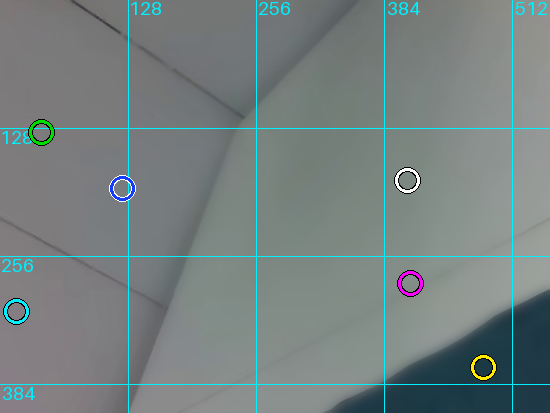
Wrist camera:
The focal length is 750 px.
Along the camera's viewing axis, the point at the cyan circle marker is nine hundred seventy-two millimetres out.
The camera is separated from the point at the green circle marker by one thousand eighty-six millimetres.
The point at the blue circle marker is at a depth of one thousand one hundred thirty-three millimetres.
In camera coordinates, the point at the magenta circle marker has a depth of five hundred fifty-one millimetres.
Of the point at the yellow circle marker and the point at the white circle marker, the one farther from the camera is the point at the white circle marker.
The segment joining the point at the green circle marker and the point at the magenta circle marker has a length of seven hundred five millimetres.
